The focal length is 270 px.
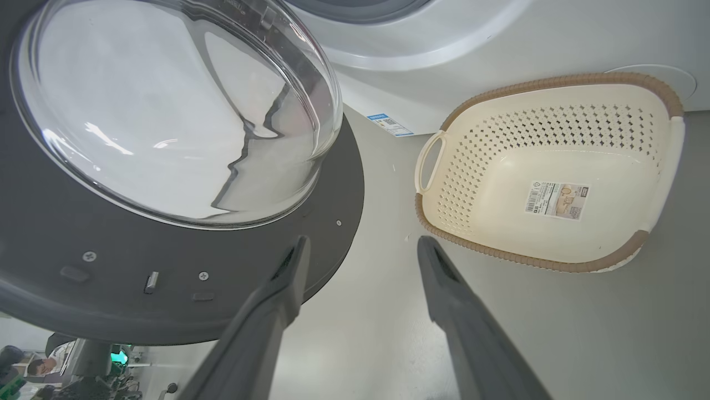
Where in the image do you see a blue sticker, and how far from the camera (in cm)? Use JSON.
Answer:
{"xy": [388, 124], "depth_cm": 67.2}

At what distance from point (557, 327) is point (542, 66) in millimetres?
359

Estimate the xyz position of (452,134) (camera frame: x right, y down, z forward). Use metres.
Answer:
(0.171, -0.157, 0.472)

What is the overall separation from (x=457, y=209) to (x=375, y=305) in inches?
12.06

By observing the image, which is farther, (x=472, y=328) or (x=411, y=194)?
(x=411, y=194)

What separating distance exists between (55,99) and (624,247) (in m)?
0.48

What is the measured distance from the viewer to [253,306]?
0.252 feet

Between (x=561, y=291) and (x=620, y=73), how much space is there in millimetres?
292

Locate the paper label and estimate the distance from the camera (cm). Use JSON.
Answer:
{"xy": [557, 199], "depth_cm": 43.1}

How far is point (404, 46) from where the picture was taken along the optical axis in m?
0.41

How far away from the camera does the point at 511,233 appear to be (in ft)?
1.55

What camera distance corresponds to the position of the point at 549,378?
1.235 ft

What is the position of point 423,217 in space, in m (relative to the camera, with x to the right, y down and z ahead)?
(0.112, -0.011, 0.442)

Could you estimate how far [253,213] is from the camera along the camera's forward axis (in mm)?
261

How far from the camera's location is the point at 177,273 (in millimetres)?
209

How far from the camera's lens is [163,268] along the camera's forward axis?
204mm

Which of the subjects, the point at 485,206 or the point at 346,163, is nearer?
the point at 346,163

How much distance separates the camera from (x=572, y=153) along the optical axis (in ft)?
1.41

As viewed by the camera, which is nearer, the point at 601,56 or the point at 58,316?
the point at 58,316
